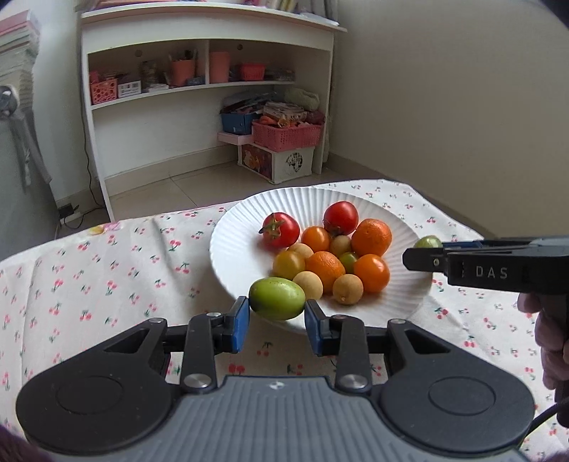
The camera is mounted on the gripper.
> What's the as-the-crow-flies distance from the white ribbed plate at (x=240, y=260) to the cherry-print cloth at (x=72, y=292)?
0.19 meters
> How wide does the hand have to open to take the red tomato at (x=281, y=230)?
0.04 meters
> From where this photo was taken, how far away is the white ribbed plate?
0.23 meters
